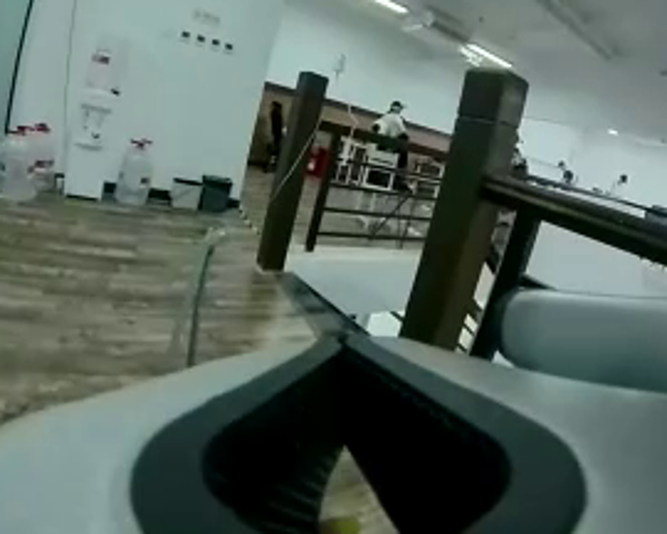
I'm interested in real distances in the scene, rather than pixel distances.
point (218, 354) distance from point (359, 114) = 532 cm.
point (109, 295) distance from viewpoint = 171 cm.
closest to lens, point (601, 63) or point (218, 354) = Point (218, 354).
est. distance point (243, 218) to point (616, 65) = 637 cm.
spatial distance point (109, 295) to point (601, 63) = 739 cm.
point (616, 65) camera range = 473 cm.
